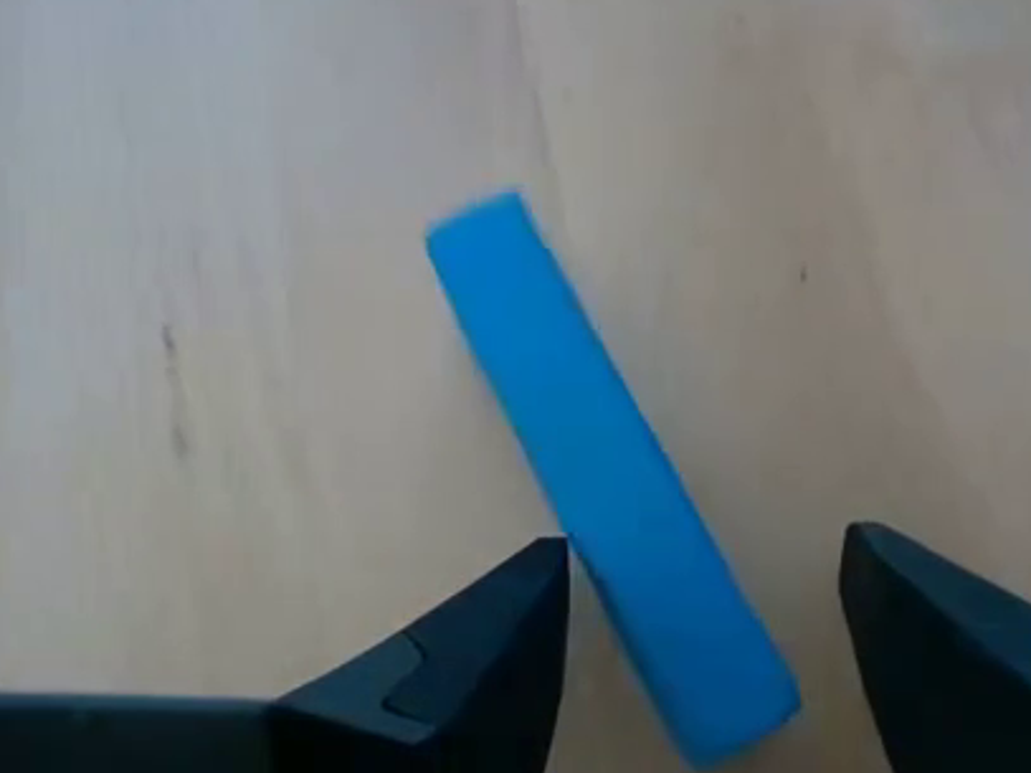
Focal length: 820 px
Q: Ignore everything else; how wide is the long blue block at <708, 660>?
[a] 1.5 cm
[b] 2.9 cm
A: [a] 1.5 cm
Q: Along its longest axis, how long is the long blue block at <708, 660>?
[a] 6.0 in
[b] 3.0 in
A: [b] 3.0 in
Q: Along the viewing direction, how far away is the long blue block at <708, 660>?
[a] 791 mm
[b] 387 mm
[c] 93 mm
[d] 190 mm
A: [c] 93 mm
